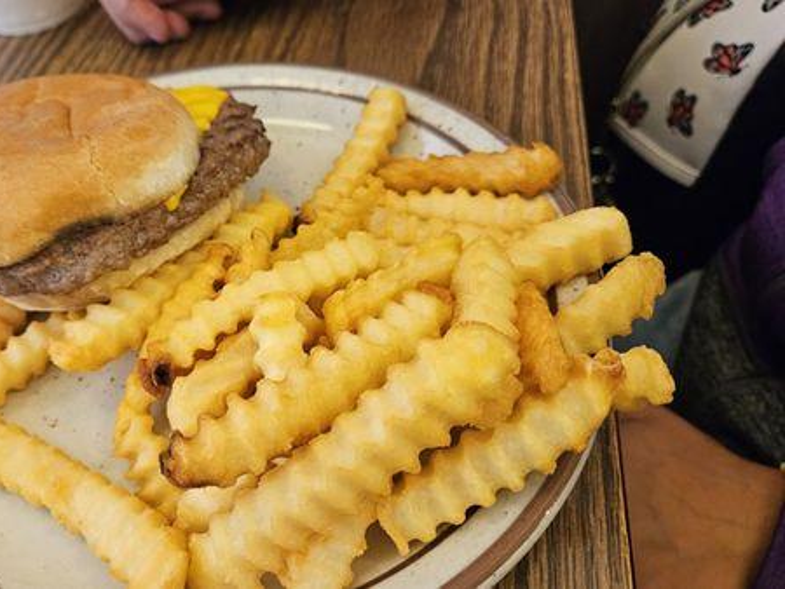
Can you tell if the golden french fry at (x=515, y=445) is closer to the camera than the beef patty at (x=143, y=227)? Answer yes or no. Yes
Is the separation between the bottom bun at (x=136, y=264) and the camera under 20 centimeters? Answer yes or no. No
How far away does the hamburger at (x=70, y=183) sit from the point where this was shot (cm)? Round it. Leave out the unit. 32
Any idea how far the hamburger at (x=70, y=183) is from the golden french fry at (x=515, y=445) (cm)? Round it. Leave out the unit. 15
